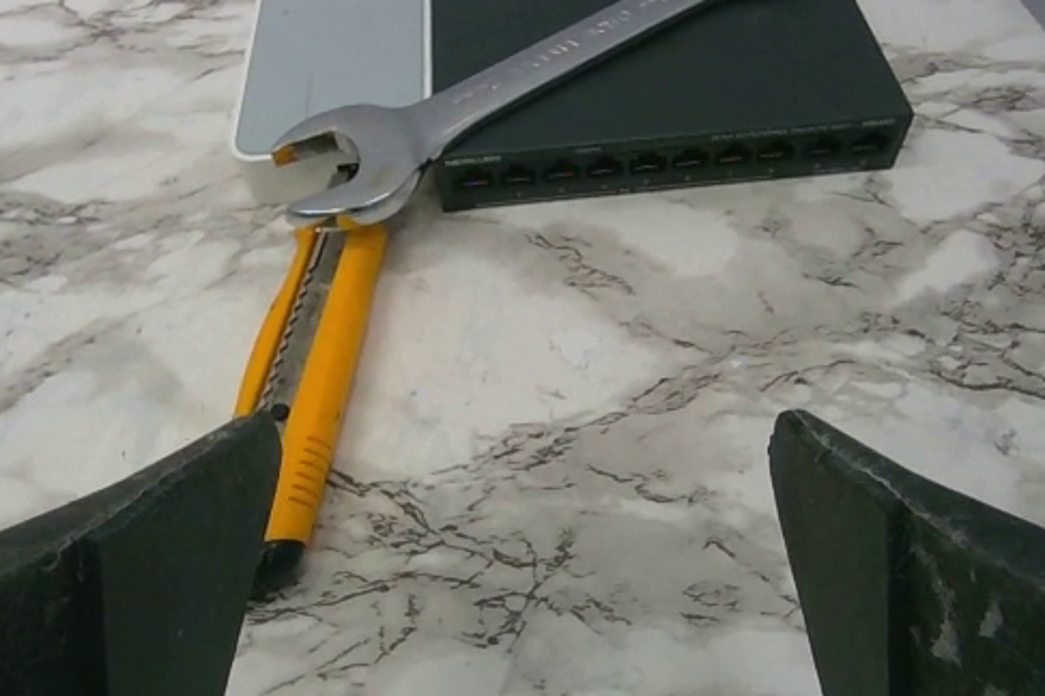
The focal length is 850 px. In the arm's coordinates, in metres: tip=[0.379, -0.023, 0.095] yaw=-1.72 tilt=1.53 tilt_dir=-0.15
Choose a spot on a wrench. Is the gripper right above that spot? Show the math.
Wrench: pixel (396, 140)
Spot straight below the gripper: (544, 597)
Error right in the image ~ -0.044 m
Error up in the image ~ 0.133 m
Image right, in the arm's axes = (cos(yaw), sin(yaw)) = (cos(-1.72), sin(-1.72)) = (-0.149, -0.989)
Image up, in the arm's axes = (-sin(yaw), cos(yaw)) = (0.989, -0.149)
Move = error right * image right + error up * image up = -0.044 * (-0.149, -0.989) + 0.133 * (0.989, -0.149) = (0.138, 0.024) m
Goal = tip + move = (0.379, -0.023) + (0.138, 0.024) = (0.517, 0.001) m
Distance to move = sqrt(0.138**2 + 0.024**2) = 0.140 m
Lined up (within 0.02 m)? 0.140 >= 0.02, so no
